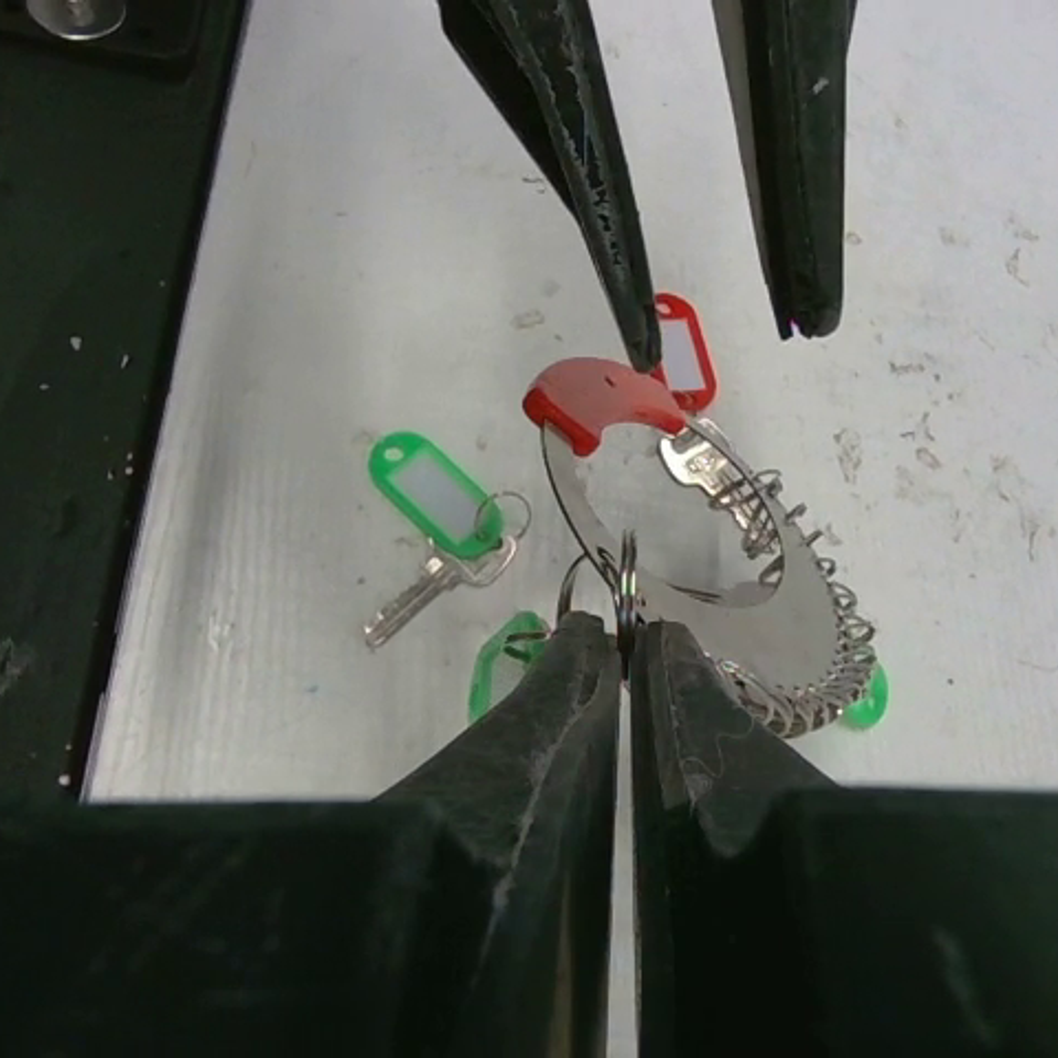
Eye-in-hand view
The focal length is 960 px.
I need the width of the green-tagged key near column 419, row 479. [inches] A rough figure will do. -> 1
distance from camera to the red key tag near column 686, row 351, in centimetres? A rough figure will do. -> 34
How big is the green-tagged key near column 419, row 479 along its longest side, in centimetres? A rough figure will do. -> 5
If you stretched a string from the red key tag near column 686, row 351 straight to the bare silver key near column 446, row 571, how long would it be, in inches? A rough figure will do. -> 5
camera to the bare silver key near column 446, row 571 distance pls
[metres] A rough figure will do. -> 0.29
